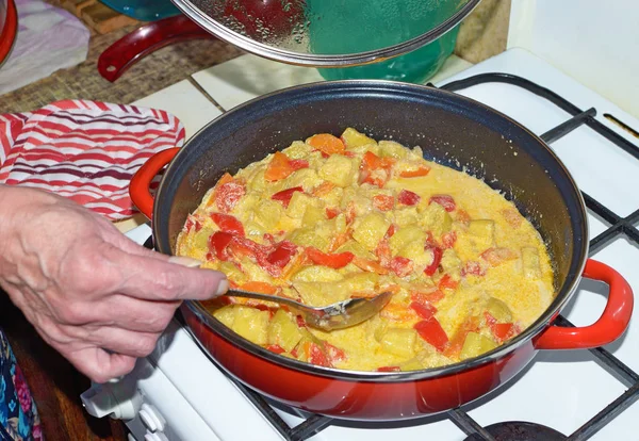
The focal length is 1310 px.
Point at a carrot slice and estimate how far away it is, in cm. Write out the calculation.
Pixel: (260, 288)
Edge pixels: (242, 286), (278, 290)
Apparent size = sqrt((278 - 242)^2 + (290 - 286)^2) = 36 px
True size: about 2.3 cm
Depth = focal length * true size / apparent size = 1310 * 2.3 / 36 = 83.7 cm
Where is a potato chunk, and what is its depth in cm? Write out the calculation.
Pixel: (317, 274)
Edge pixels: (293, 276), (343, 276)
Apparent size = 343 - 293 = 50 px
True size: about 3.2 cm
Depth = focal length * true size / apparent size = 1310 * 3.2 / 50 = 83.8 cm
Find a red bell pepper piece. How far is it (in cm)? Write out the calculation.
Pixel: (329, 258)
Edge pixels: (307, 255), (351, 260)
Apparent size = sqrt((351 - 307)^2 + (260 - 255)^2) = 44 px
True size: about 2.9 cm
Depth = focal length * true size / apparent size = 1310 * 2.9 / 44 = 86.3 cm
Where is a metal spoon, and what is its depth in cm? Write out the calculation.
Pixel: (314, 313)
Edge pixels: (169, 260), (370, 317)
Apparent size = sqrt((370 - 169)^2 + (317 - 260)^2) = 209 px
True size: about 12.5 cm
Depth = focal length * true size / apparent size = 1310 * 12.5 / 209 = 78.3 cm
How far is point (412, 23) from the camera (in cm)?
93.1
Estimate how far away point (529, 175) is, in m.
0.866
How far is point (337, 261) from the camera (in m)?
0.852
